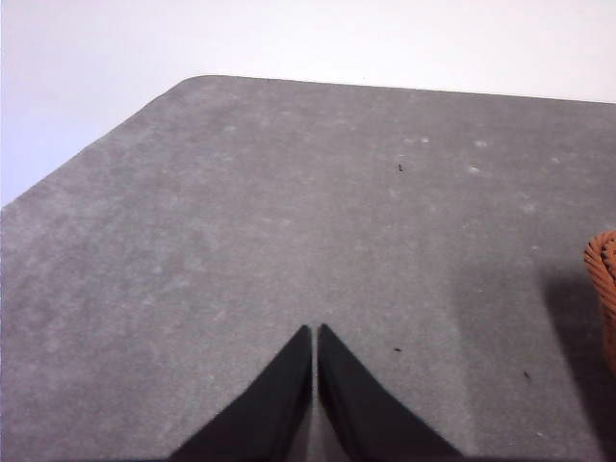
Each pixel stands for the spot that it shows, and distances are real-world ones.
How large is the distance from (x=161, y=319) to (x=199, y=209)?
13.4 cm

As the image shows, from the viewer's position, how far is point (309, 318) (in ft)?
0.95

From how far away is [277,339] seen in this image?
27.4 cm

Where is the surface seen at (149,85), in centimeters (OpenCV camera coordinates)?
(-29.1, -24.8, 74.9)

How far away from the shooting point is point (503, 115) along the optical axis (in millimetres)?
618

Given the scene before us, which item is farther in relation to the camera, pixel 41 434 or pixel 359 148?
pixel 359 148

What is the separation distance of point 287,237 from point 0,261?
8.44 inches

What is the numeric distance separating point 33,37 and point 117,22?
0.15 metres

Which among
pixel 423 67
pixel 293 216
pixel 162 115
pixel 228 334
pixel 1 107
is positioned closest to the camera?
pixel 228 334

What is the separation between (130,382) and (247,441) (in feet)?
0.67

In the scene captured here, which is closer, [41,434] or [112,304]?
[41,434]

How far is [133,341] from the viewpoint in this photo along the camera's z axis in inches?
10.62

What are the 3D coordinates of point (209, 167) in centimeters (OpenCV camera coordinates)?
(-11.7, -6.6, 46.1)

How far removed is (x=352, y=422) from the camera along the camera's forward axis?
0.254 ft

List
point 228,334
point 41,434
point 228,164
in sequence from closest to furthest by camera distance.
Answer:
point 41,434 → point 228,334 → point 228,164

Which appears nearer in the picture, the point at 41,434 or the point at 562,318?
the point at 41,434

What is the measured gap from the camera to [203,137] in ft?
1.73

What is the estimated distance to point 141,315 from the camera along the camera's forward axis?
287 millimetres

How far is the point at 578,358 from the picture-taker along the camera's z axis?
0.883 feet

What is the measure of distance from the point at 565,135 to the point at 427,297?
388 mm

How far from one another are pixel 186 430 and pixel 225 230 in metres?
0.18

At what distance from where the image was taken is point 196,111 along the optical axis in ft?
1.98

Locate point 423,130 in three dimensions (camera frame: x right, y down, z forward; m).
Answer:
(0.133, -0.129, 0.564)
